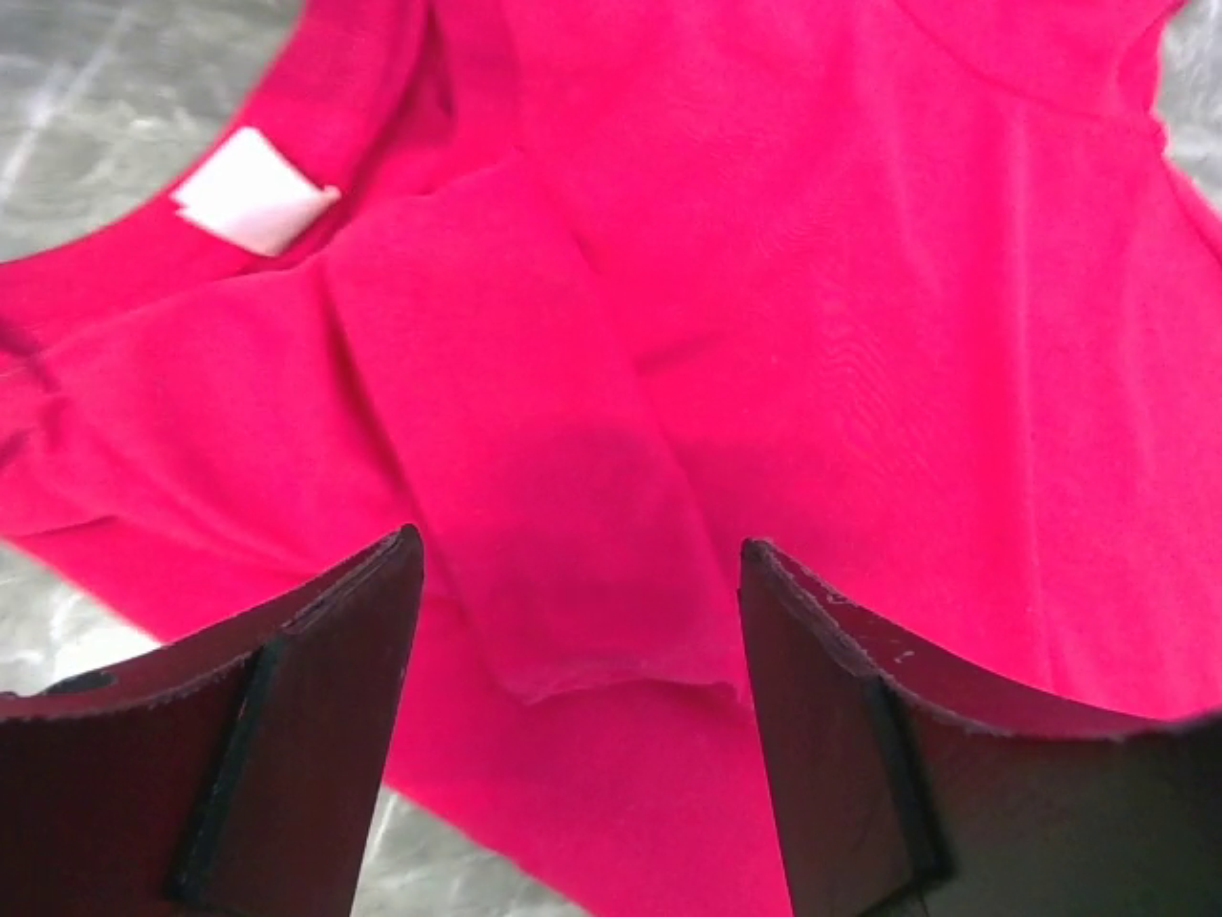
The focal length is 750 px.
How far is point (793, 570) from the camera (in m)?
0.122
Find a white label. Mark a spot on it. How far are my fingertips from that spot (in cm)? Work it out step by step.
Where the fingertips would meet: pixel (578, 552), depth ≈ 14.9 cm
White label: pixel (249, 195), depth ≈ 17.7 cm
Forward = object depth - fingertip depth = 17.7 - 14.9 = 2.8 cm
Right of the fingertips ≈ -8.0 cm
Down from the fingertips ≈ -8.2 cm
Distance = sqrt(forward^2 + right^2 + down^2) = sqrt(2.8^2 + (-8.0)^2 + (-8.2)^2) = 11.8 cm
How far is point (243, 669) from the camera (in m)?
0.081
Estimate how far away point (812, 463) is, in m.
0.239
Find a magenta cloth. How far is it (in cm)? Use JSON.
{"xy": [669, 281], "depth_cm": 22.4}
